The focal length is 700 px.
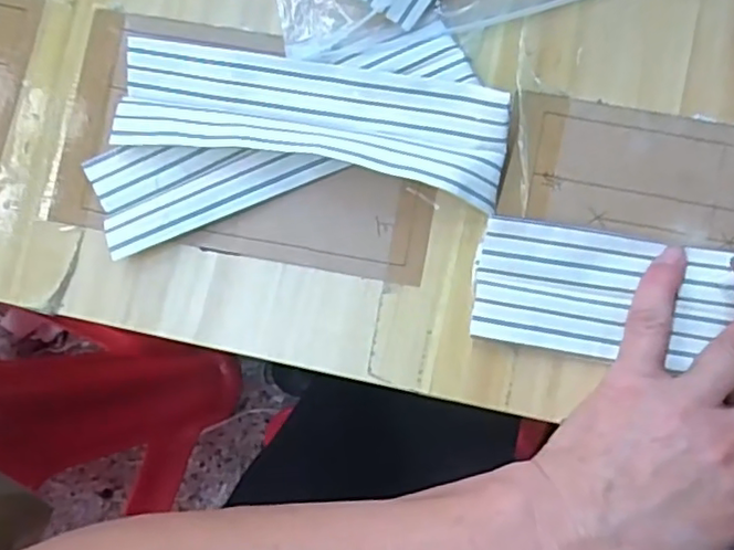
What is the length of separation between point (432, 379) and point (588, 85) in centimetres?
14.6

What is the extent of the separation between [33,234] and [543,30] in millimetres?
248

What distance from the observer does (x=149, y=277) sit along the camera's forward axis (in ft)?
1.026

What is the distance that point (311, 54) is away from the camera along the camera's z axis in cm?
30.4

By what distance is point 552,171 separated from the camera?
1.001ft

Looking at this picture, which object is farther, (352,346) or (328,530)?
(352,346)

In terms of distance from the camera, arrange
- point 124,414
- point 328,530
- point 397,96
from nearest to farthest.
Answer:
point 328,530 < point 397,96 < point 124,414

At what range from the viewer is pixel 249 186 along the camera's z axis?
30.4 cm

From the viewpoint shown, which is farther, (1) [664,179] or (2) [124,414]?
(2) [124,414]

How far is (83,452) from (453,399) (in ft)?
1.808

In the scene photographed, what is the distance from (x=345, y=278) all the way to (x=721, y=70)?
188 mm

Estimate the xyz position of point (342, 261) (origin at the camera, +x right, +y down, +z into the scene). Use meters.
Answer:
(-0.011, -0.006, 0.308)

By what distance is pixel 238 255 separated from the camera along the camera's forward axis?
1.023 ft

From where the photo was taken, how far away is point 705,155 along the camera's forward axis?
30.0 cm

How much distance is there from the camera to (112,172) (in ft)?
1.025

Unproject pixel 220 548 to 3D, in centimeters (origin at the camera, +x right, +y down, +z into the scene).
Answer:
(-5.2, 9.7, 24.8)

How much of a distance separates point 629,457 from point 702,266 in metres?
0.092

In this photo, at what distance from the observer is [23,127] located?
1.055 feet

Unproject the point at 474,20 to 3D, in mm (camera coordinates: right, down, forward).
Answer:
(48, -114, 313)

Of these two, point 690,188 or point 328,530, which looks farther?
point 690,188

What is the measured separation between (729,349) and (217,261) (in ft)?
0.706

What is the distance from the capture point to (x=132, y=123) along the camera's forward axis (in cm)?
30.8

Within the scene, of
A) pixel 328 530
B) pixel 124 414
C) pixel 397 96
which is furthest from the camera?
pixel 124 414
